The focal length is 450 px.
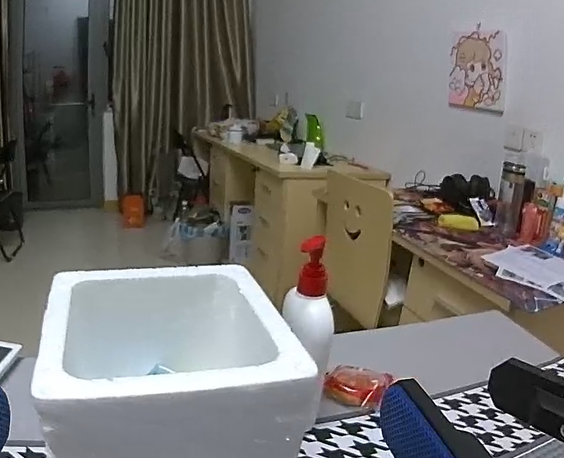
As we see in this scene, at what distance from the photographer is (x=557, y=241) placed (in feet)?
3.71

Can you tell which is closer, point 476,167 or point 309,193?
point 476,167

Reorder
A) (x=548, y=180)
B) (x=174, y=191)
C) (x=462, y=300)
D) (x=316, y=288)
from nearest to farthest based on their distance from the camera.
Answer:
(x=316, y=288), (x=462, y=300), (x=548, y=180), (x=174, y=191)

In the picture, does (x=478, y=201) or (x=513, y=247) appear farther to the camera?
(x=478, y=201)

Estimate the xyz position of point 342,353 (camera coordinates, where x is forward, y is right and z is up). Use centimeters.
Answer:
(58.0, 8.4, -16.3)

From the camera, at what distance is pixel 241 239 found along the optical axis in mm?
2730

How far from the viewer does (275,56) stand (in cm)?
331.9

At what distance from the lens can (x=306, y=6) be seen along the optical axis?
9.079ft

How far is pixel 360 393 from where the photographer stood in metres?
0.47

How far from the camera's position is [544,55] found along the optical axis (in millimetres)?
1228

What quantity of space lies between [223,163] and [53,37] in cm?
198.7

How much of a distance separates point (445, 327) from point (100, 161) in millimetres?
3578

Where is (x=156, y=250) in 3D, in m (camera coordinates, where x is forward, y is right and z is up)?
(2.897, -0.823, -0.144)

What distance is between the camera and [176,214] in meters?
3.15

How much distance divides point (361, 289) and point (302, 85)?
1994mm

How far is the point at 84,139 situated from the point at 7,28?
1210 mm

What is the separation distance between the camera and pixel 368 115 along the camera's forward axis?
2.27 m

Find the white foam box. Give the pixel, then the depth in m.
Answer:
[176, 445], 0.245 m
